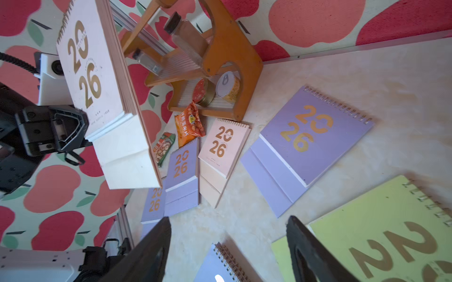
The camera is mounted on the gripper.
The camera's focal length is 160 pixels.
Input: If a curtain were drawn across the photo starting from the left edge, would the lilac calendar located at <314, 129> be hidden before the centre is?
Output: no
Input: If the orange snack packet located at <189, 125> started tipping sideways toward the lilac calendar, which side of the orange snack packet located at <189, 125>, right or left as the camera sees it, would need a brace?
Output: right
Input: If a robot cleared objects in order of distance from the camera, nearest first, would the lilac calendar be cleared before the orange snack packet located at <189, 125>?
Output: yes
